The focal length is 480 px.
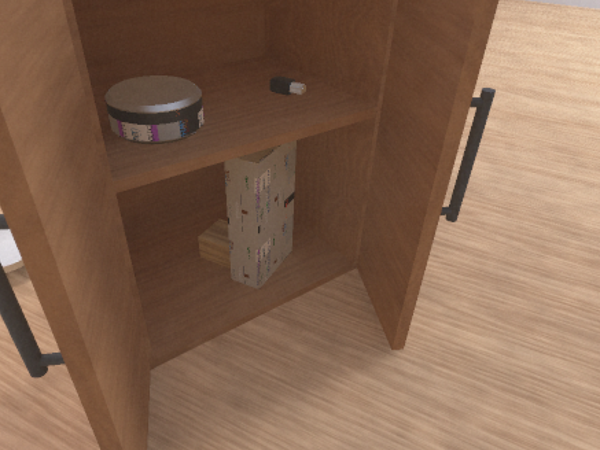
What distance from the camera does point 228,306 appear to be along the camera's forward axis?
22.19 inches

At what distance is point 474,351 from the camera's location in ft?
1.762

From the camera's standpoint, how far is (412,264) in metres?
0.460

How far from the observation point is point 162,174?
1.294 ft

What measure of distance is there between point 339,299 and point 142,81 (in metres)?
0.335

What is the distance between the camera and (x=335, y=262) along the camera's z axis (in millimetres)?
642

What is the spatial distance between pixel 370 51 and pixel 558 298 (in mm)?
395

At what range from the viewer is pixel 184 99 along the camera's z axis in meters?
0.420

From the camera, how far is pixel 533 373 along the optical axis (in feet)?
1.690

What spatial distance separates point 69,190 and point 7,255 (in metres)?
0.461

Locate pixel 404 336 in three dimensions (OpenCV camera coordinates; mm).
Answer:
(114, 124, 519)

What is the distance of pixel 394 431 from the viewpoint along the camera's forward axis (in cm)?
44.9

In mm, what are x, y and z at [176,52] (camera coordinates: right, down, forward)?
(-147, -202, 577)
